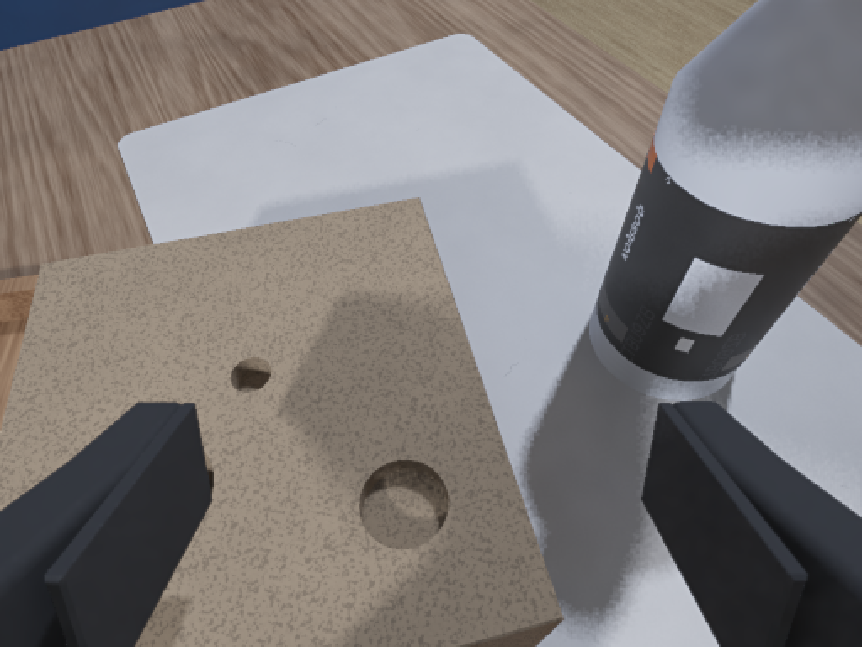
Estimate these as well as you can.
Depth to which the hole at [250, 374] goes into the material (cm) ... 0.8 centimeters
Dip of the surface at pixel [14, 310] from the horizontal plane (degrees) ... 89 degrees
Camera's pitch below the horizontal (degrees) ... 54 degrees
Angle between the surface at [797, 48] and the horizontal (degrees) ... 61 degrees
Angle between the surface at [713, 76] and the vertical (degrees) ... 29 degrees
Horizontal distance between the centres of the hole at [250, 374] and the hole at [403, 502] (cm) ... 5.4 centimeters
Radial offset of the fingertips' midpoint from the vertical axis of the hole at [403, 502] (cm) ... 0.6 centimeters
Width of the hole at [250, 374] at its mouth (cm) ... 1.1 centimeters
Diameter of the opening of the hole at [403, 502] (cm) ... 2.0 centimeters
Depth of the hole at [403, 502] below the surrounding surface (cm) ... 0.7 centimeters
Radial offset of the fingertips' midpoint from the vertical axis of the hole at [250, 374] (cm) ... 5.9 centimeters
